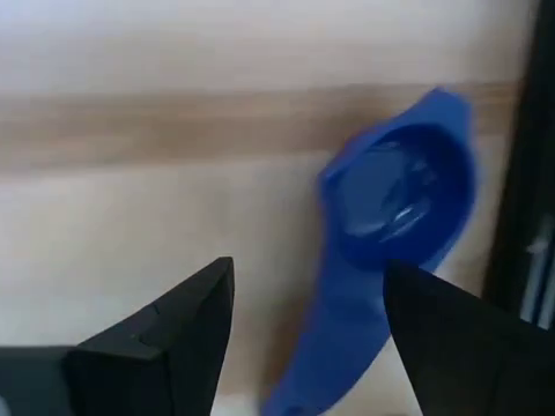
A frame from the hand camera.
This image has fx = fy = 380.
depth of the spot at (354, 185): 0.141 m
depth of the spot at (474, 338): 0.065 m
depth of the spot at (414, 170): 0.146 m
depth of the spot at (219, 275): 0.090 m
